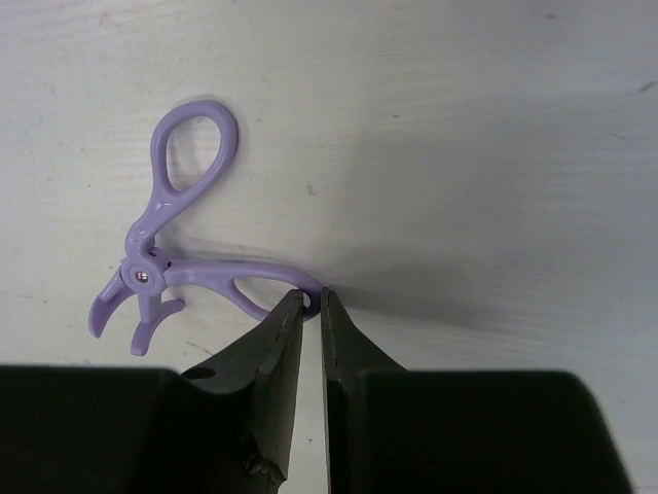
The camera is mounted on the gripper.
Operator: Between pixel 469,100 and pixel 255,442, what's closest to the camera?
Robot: Pixel 255,442 is closest.
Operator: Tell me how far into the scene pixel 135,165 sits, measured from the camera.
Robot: 14.7 centimeters.
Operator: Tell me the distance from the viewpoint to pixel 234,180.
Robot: Estimated at 13.7 centimeters.
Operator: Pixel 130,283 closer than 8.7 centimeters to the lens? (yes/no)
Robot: no
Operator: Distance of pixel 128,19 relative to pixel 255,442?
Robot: 12.2 centimeters or so.
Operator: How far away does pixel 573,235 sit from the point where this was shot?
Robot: 11.1 centimeters, roughly.
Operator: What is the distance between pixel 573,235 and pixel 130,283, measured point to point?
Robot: My estimate is 16.1 centimeters.
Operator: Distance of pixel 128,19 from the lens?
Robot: Approximately 11.7 centimeters.
